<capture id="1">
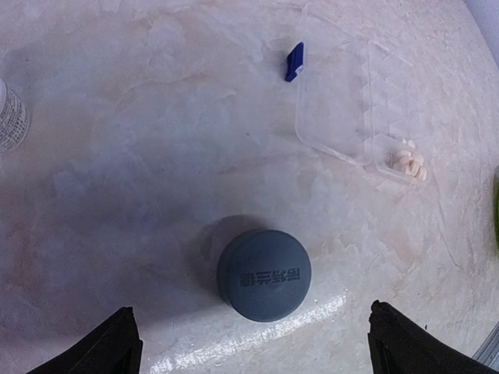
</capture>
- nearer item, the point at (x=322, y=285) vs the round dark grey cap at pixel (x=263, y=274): the round dark grey cap at pixel (x=263, y=274)
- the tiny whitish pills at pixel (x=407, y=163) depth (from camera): 19.3 cm
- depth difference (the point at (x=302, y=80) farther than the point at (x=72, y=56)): 5.3 cm
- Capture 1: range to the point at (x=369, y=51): 22.6 cm
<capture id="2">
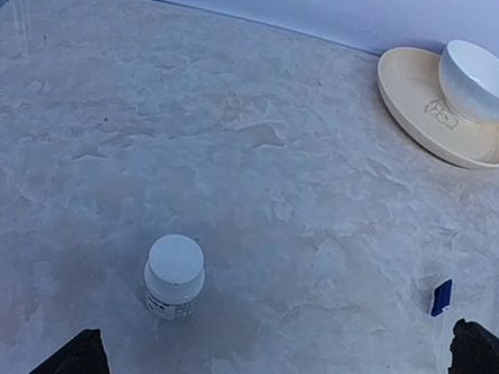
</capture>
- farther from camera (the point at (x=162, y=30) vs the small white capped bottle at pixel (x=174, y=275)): the point at (x=162, y=30)
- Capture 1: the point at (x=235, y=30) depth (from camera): 17.8 cm
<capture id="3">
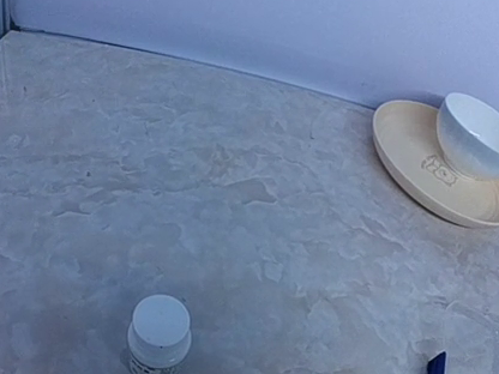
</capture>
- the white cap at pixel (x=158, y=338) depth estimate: 18.8 cm
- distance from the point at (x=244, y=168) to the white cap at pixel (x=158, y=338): 21.1 cm
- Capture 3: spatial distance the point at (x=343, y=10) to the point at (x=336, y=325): 36.0 cm
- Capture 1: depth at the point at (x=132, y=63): 15.0 cm
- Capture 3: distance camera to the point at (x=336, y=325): 28.4 cm
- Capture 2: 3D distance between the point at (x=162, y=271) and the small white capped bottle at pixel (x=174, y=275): 0.6 cm
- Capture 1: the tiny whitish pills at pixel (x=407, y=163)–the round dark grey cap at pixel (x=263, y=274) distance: 14.4 cm
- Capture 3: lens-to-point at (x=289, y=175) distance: 38.4 cm
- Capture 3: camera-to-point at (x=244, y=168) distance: 37.6 cm
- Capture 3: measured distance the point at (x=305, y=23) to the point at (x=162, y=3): 17.3 cm
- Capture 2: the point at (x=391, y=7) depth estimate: 47.0 cm
